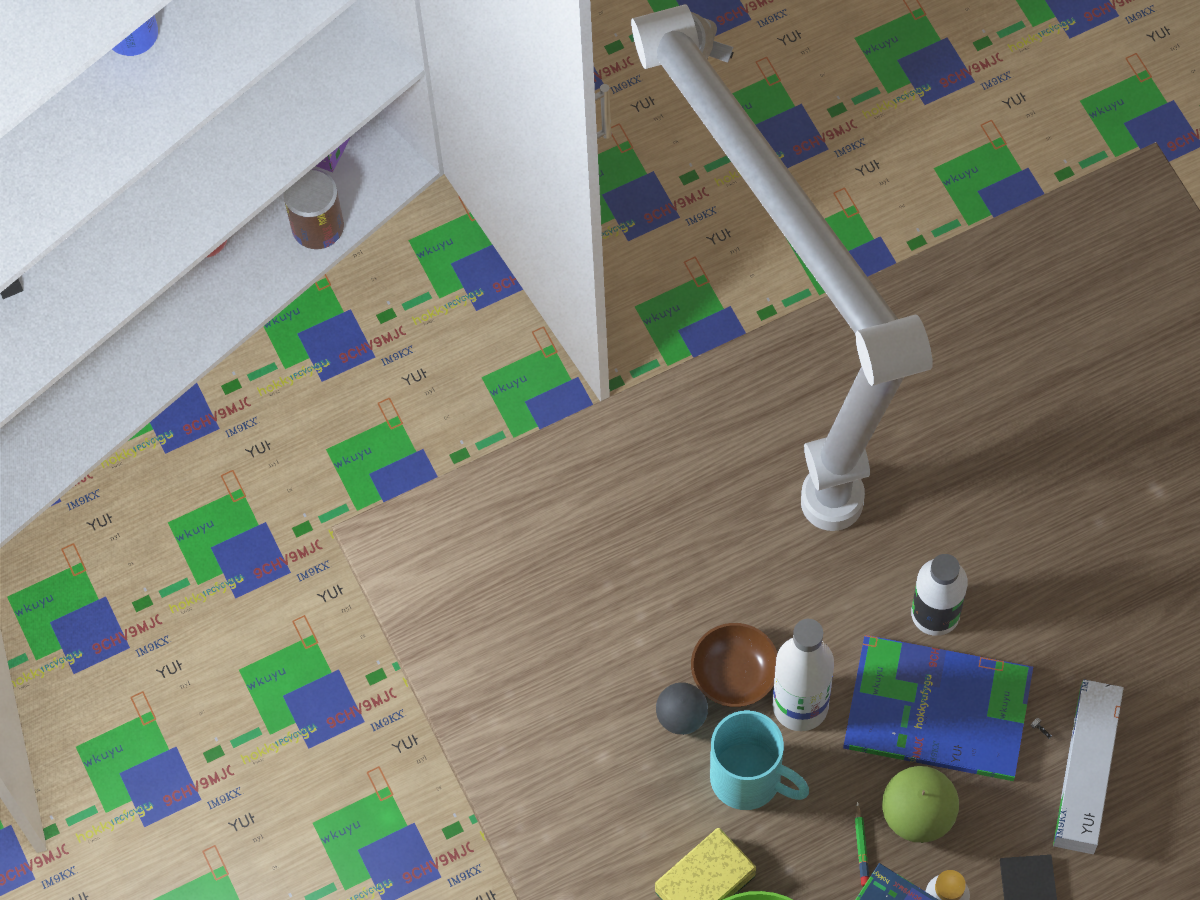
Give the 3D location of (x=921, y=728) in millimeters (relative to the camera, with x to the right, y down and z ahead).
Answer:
(342, 296, 3508)

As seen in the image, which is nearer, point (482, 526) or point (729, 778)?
point (729, 778)

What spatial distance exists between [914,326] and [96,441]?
5.922ft

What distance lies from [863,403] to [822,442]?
33.5 cm

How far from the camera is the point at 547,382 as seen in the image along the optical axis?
454.8 centimetres

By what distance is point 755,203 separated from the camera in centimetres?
464.7

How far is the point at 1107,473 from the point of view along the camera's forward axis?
363.1 cm

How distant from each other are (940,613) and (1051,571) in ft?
0.54

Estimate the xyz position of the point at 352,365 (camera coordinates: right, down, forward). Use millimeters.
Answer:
(-342, -117, 4565)

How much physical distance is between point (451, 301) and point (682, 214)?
349mm

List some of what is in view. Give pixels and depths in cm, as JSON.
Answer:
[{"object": "bottle", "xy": [939, 595], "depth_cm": 346.5}, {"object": "ball", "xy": [681, 708], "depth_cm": 348.1}]

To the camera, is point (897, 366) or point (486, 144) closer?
point (897, 366)

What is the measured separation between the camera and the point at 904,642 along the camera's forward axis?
354.6 centimetres

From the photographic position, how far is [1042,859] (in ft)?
11.34

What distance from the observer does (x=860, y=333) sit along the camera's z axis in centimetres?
300.3

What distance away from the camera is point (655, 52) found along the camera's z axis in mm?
3315

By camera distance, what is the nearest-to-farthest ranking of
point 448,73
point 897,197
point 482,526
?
point 482,526
point 448,73
point 897,197

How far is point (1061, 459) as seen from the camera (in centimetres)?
363.9
